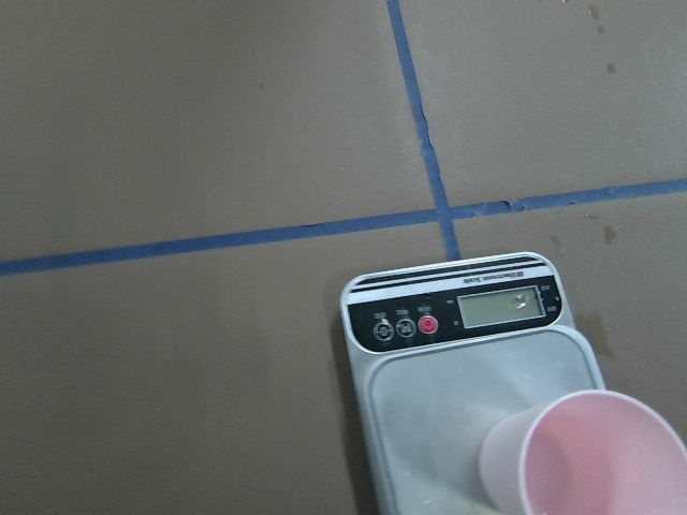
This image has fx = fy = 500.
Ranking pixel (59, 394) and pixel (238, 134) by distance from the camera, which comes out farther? Pixel (238, 134).
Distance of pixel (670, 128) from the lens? 400mm.
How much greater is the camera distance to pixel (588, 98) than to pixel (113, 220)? 54mm.
